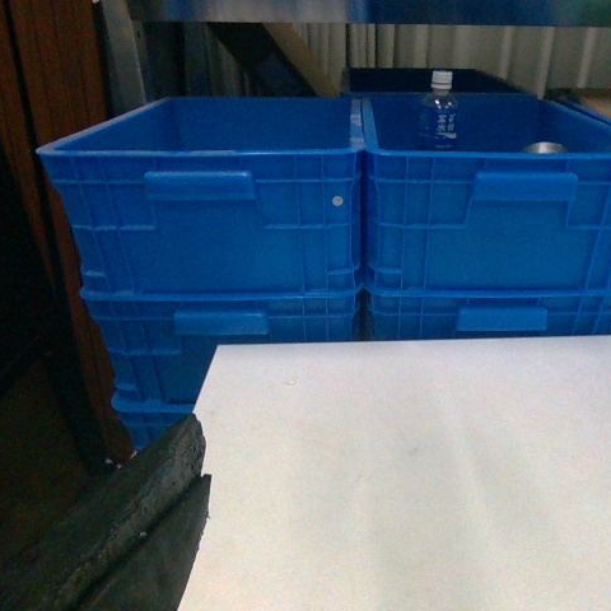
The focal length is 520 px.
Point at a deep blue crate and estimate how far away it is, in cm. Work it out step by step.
Pixel: (192, 194)
Opposite edges: (61, 195), (359, 195)
Apparent span = 359 - 61 = 298 px
Real span ~ 29.2 cm
Depth = focal length * real span / apparent span = 520 * 29.2 / 298 = 51.0 cm
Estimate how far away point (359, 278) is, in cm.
58.8
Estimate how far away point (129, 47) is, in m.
0.74
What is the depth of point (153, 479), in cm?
8.4
